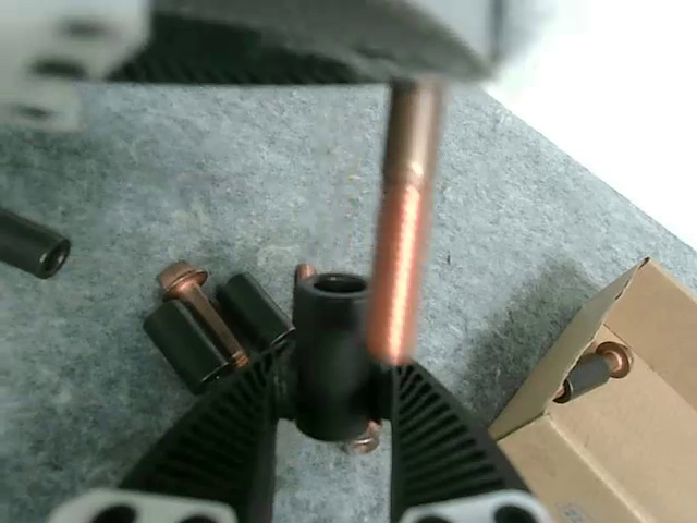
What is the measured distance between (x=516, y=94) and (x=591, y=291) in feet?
0.631

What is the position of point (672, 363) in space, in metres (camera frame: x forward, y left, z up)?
(0.282, -0.178, -0.058)

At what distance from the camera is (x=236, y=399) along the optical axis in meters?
0.097

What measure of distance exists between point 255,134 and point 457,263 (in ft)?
0.451

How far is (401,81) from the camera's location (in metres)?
0.072

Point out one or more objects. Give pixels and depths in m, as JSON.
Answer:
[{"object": "sleeve", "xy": [330, 349], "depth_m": 0.110}]

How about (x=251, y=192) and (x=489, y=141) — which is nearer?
(x=251, y=192)

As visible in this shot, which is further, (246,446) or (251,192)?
(251,192)

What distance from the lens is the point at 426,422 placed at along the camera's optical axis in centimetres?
9.6

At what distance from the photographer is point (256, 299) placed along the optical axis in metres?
0.200

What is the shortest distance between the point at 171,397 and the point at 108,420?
0.069 feet

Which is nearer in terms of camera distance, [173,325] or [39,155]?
[173,325]

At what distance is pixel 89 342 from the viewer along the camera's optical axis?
0.178 metres

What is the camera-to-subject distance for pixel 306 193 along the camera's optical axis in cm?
26.8

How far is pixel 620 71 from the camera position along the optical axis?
0.375 m

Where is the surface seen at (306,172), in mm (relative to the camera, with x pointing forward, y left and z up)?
(278, 31, 51)

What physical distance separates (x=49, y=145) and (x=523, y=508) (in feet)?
0.784

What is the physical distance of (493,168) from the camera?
1.178 ft
